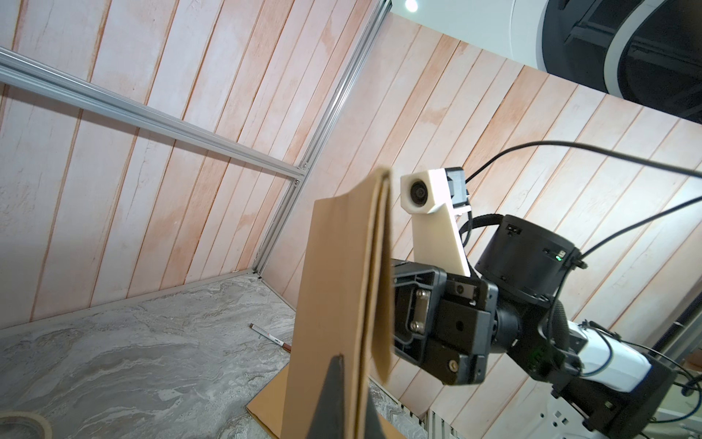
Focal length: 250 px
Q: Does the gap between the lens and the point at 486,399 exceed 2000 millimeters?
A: No
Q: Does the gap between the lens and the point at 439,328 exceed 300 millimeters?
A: No
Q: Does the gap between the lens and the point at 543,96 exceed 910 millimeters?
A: No
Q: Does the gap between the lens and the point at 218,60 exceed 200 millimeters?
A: Yes
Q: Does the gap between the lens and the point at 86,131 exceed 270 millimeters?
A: Yes
